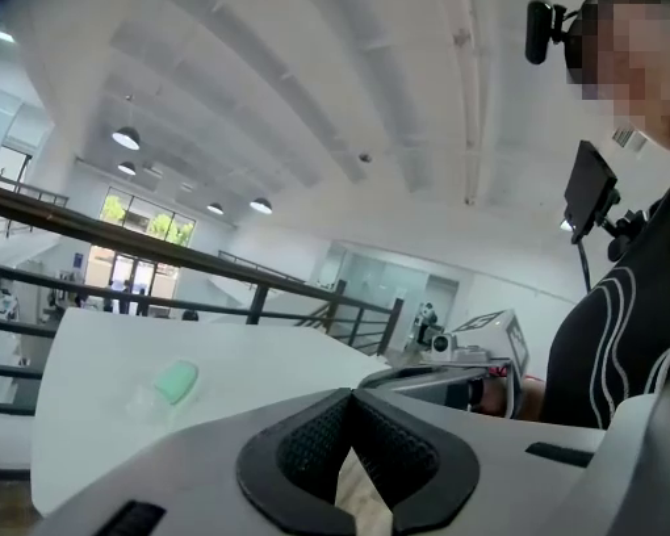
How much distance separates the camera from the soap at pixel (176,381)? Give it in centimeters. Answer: 27.9 cm
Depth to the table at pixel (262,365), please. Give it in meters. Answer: 0.556 m
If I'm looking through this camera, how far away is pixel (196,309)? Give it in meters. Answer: 0.778 m
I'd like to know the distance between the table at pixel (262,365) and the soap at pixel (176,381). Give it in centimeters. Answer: 30.1 cm
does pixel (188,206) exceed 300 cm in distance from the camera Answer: Yes
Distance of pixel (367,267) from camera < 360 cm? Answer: No
